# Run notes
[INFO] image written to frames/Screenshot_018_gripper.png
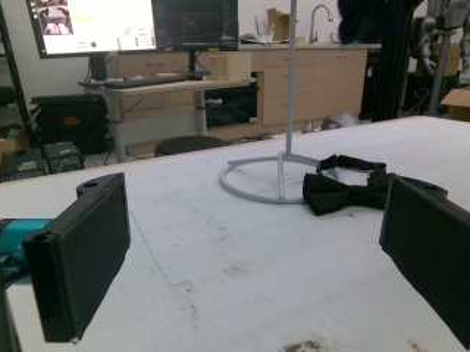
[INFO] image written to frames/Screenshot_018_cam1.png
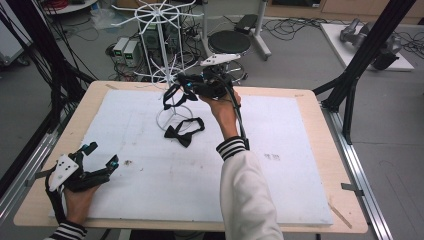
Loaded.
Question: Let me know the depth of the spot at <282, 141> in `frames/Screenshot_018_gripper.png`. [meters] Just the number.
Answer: 0.52

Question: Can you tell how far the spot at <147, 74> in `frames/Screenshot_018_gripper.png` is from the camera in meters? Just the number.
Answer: 2.45

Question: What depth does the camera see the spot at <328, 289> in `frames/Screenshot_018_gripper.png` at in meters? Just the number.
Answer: 0.20

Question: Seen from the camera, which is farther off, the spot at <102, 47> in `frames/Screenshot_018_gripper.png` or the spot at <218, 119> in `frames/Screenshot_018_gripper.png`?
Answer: spot at <218, 119> in `frames/Screenshot_018_gripper.png`

